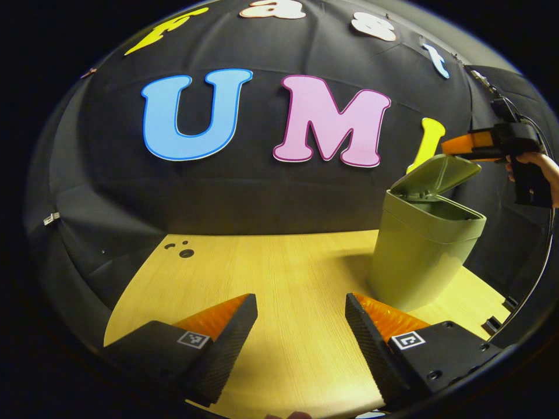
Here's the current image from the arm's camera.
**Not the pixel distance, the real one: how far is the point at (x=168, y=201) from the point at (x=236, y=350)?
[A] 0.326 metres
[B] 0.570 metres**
[B]

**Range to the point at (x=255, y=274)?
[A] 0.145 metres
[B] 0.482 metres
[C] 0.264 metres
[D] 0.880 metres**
[B]

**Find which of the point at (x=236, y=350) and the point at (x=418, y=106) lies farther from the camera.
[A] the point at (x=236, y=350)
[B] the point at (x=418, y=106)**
[B]

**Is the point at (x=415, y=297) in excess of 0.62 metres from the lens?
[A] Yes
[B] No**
[B]

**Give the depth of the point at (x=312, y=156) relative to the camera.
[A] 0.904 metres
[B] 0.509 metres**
[B]

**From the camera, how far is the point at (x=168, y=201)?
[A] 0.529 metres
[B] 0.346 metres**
[A]

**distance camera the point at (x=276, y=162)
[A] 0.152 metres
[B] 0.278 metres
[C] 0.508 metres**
[C]

